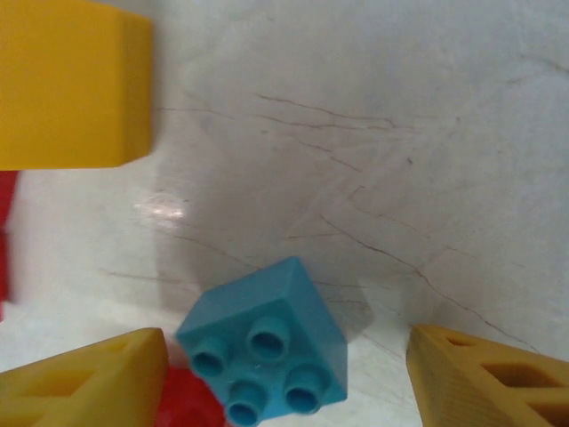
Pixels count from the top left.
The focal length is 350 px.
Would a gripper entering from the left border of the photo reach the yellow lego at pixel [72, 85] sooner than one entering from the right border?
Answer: Yes
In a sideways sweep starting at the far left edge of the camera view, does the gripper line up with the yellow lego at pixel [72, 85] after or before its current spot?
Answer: Before
